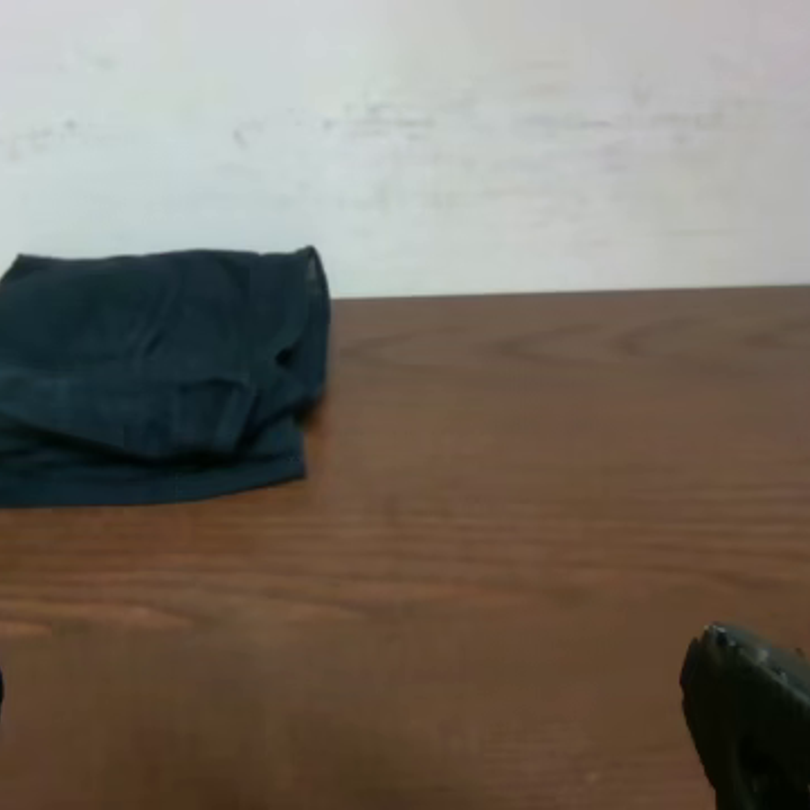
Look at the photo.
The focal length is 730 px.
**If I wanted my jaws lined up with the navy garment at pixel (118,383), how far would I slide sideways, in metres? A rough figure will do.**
left by 0.12 m

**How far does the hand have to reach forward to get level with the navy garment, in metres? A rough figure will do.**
0.28 m

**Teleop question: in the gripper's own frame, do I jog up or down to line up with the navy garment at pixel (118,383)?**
down

